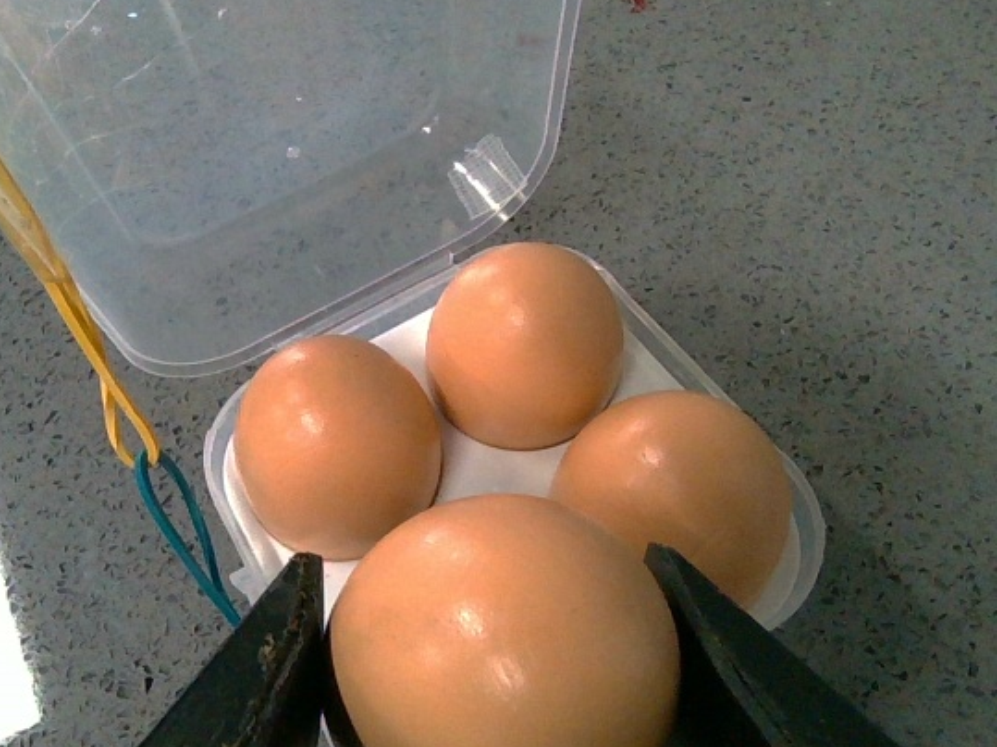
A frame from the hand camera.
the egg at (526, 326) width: 3.9 centimetres
